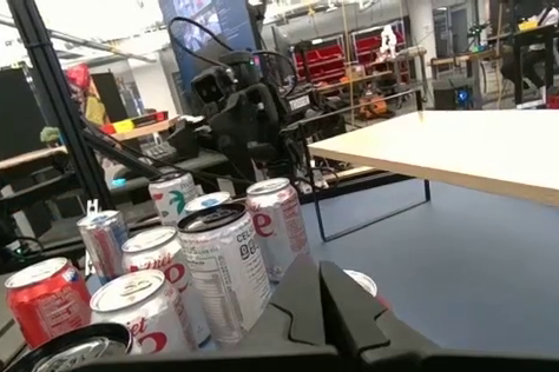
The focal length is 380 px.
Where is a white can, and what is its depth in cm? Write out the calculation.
Location: (135, 301)
Opposite edges: (92, 317), (183, 308)
Apparent span = sqrt((183 - 92)^2 + (317 - 308)^2) = 91 px
Actual span: about 6.3 cm
Distance = focal length * actual span / apparent span = 380 * 6.3 / 91 = 26.3 cm
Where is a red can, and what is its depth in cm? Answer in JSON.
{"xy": [48, 296], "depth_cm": 34.8}
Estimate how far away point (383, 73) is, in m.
4.300
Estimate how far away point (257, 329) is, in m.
0.066
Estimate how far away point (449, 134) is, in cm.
39.7
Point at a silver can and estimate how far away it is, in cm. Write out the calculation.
Location: (216, 230)
Opposite edges: (195, 284), (263, 262)
Apparent span = sqrt((263 - 195)^2 + (284 - 262)^2) = 71 px
Actual span: about 5.4 cm
Distance = focal length * actual span / apparent span = 380 * 5.4 / 71 = 28.9 cm
